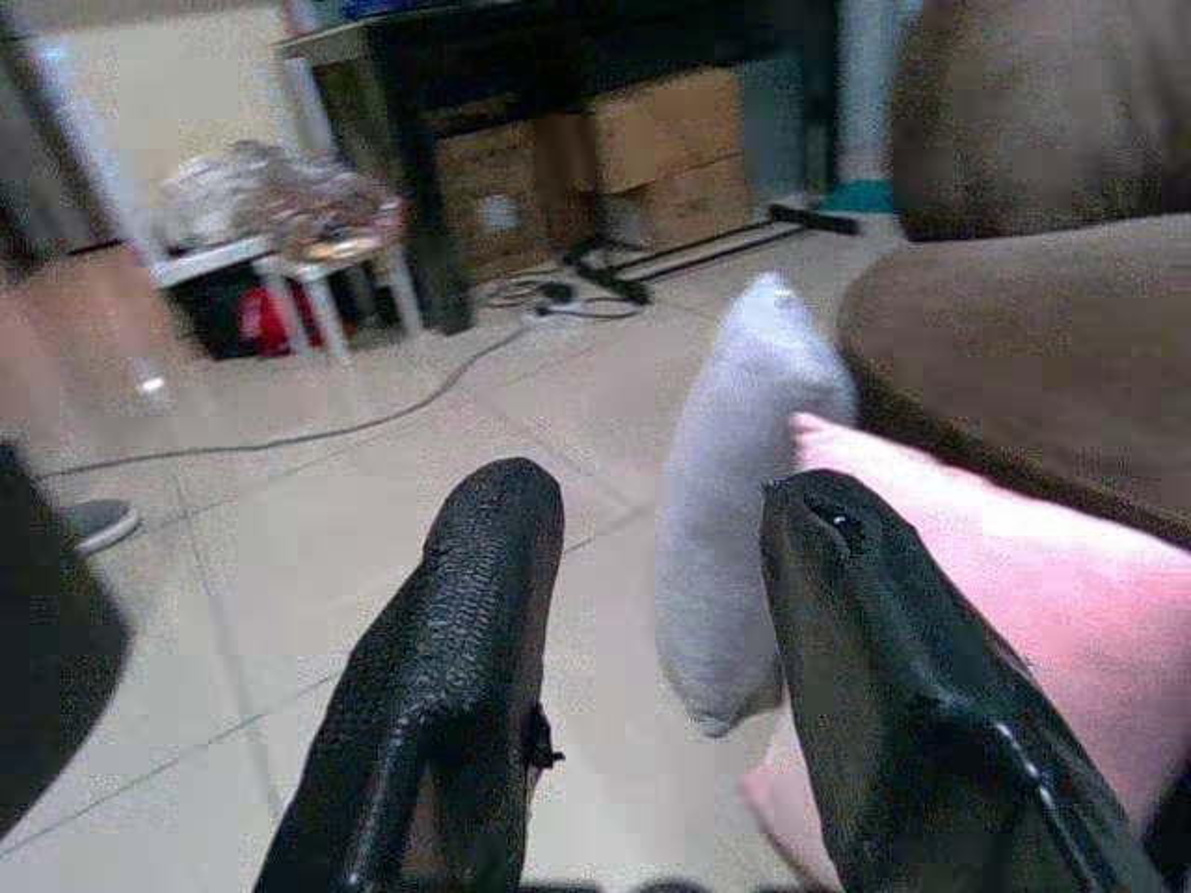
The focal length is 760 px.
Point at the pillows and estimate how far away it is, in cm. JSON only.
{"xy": [734, 486], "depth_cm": 65.8}
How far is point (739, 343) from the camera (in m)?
0.671
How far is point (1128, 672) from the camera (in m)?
0.374
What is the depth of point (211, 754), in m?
0.859
